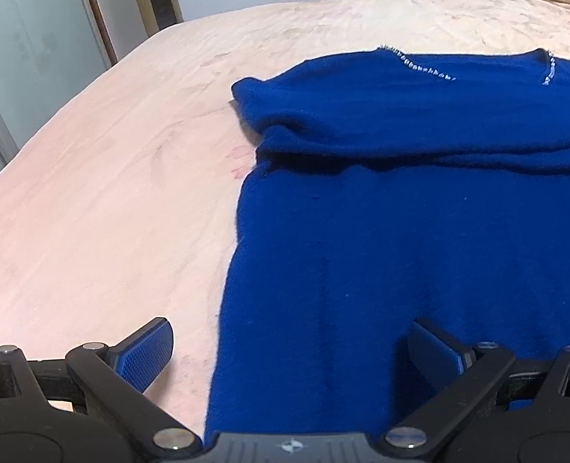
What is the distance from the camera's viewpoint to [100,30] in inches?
50.70

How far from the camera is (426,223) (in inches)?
8.06

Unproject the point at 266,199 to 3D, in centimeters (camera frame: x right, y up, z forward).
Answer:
(-1.1, 2.0, 24.3)

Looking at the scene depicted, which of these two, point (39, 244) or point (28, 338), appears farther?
point (39, 244)

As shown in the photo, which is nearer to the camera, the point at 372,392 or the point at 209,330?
the point at 372,392

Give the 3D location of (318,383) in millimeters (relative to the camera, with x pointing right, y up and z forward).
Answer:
(13, -61, 150)

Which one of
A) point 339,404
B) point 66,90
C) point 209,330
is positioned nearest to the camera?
point 339,404

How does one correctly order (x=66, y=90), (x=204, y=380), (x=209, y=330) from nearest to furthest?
(x=204, y=380) < (x=209, y=330) < (x=66, y=90)

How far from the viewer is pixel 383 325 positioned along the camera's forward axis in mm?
163

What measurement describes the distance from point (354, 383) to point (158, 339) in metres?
0.077

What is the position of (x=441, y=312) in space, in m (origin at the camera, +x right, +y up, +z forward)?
(0.069, -0.036, 0.163)

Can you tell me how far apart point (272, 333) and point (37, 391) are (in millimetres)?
113

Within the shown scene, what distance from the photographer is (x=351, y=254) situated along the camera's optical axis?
19.6 centimetres

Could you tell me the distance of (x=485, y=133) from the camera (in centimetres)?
24.9

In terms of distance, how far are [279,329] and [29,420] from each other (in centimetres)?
12.5

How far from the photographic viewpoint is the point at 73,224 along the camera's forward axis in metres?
0.270

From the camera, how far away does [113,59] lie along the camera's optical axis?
1.388 m

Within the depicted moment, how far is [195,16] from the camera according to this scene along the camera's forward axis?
4.393ft

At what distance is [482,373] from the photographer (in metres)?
0.081

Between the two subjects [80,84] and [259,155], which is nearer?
[259,155]

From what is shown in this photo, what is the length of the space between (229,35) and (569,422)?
64.3 centimetres

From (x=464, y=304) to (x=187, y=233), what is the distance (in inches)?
6.45

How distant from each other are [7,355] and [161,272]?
0.448ft
